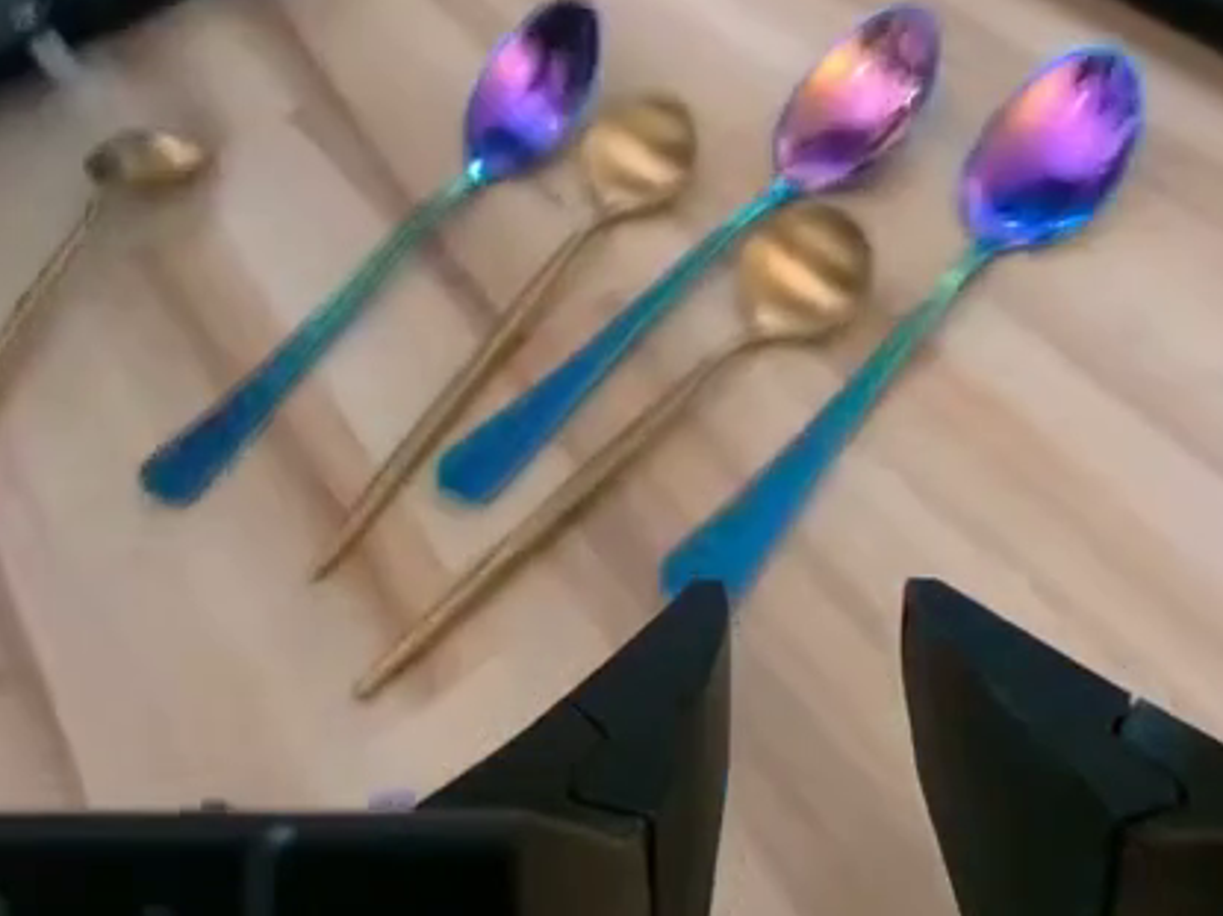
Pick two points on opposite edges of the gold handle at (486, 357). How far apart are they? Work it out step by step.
Physical size: about 13.7 cm
Edge pixels: (313, 574), (600, 215)
Size in the image = sqrt((600 - 313)^2 + (574 - 215)^2) = 460 px
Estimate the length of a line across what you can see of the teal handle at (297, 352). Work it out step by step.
Physical size: about 13.9 cm
Edge pixels: (155, 495), (478, 172)
Size in the image = sqrt((478 - 155)^2 + (495 - 172)^2) = 457 px
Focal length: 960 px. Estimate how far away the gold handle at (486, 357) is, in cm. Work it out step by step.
Distance from the camera = focal length * physical size / size in the image = 960 * 13.7 / 460 = 28.6 cm
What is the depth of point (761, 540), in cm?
23.5
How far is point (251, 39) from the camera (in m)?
0.378
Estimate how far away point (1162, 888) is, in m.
0.056
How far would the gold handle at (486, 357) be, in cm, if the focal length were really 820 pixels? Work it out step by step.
Distance from the camera = focal length * physical size / size in the image = 820 * 13.7 / 460 = 24.4 cm
